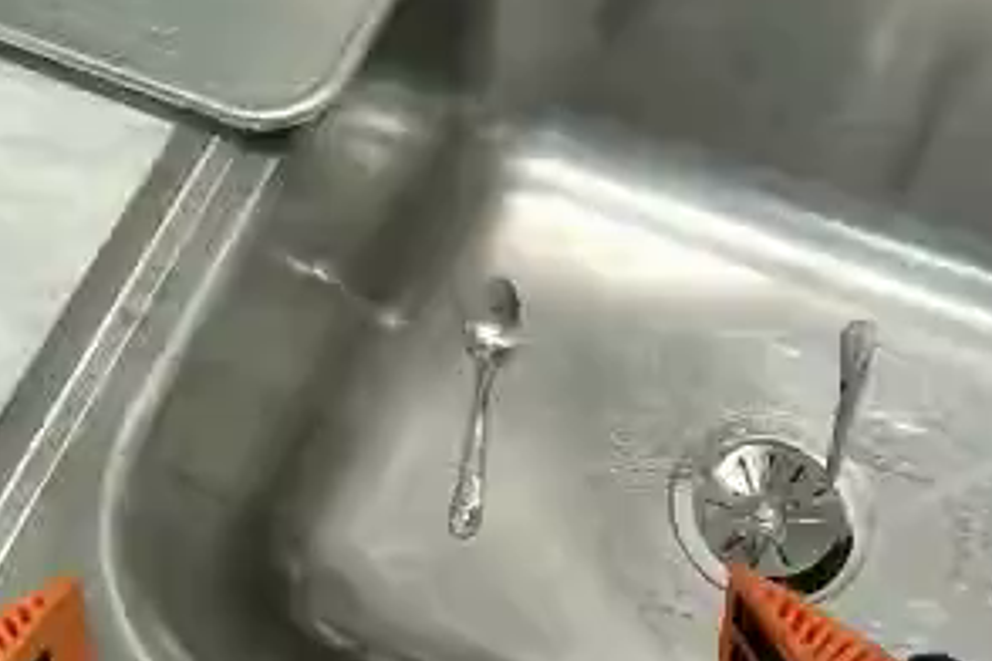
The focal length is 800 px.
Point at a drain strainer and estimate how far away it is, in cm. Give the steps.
Position in the image: (754, 507)
Edge pixels: (673, 514), (848, 514)
Apparent span = 848 - 673 = 175 px
Real span ≈ 10.1 cm
Depth = focal length × real span / apparent span = 800 × 10.1 / 175 = 46.2 cm
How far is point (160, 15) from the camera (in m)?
0.33
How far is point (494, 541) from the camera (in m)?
0.47
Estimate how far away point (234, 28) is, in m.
0.32
